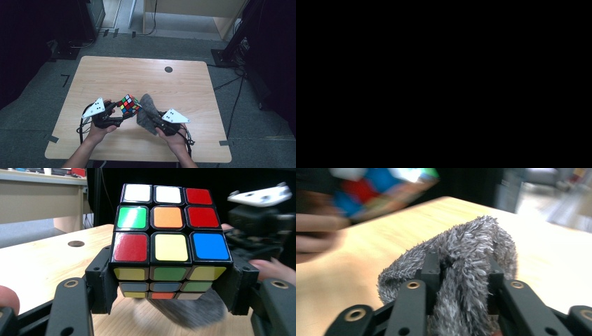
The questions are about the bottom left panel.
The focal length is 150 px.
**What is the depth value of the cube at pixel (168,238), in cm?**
8.3

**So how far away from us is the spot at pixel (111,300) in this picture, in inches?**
3.4

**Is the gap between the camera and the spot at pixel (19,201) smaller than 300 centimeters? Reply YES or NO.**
YES

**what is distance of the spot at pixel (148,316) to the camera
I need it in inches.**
10.8

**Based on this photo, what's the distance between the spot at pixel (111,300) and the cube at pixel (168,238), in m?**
0.047

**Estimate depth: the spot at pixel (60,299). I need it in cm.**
6.0

